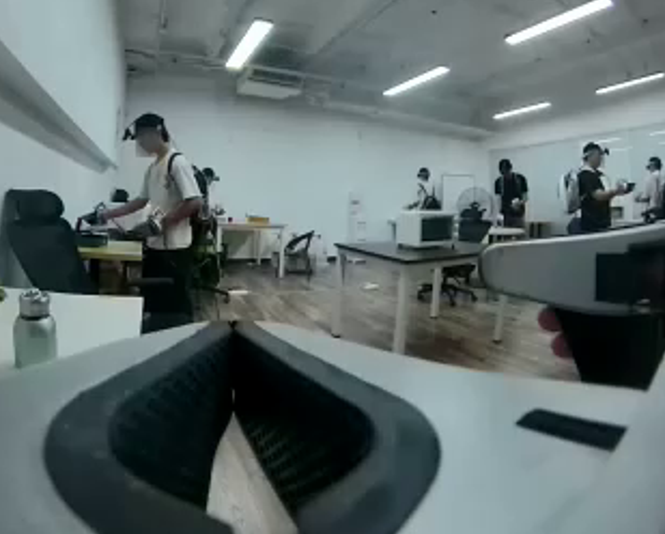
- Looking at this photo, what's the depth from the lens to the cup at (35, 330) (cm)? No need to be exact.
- ~38 centimeters
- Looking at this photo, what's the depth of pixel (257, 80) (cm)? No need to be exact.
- ~388 centimeters
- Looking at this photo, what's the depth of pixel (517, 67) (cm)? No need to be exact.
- ~496 centimeters
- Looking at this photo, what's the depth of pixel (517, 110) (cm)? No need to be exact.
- ~577 centimeters
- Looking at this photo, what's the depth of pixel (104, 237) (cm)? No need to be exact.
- ~165 centimeters
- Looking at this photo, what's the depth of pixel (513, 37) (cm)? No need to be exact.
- ~294 centimeters
